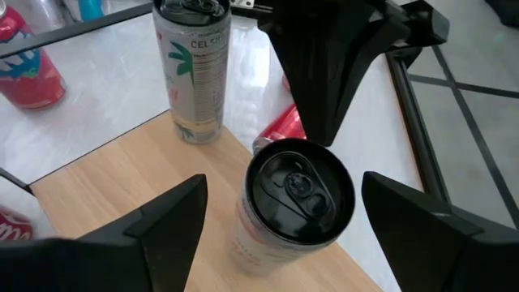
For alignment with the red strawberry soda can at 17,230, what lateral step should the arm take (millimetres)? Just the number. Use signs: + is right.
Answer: -237
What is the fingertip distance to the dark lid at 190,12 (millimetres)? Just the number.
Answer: 148
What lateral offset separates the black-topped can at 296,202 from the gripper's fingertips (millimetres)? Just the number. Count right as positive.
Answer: 7
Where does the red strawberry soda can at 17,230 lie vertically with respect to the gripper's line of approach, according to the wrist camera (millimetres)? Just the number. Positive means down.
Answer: 105
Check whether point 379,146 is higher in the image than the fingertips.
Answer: yes
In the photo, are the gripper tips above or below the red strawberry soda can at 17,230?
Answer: above
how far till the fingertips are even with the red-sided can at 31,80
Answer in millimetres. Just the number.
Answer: 213
